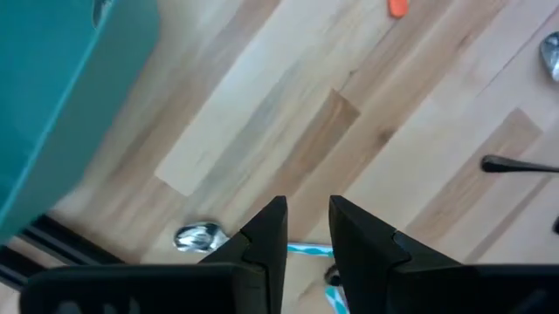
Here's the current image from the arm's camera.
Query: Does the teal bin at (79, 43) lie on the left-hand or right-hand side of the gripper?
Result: Left, no doubt.
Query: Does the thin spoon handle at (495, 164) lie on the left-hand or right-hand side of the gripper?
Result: Right, no doubt.
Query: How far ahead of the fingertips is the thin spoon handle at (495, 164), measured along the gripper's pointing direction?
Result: 19.8 centimeters or so.
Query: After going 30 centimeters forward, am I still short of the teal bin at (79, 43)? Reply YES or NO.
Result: NO
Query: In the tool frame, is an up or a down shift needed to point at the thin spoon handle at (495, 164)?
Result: Go down.
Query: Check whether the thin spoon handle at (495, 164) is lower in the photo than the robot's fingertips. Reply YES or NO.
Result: NO.
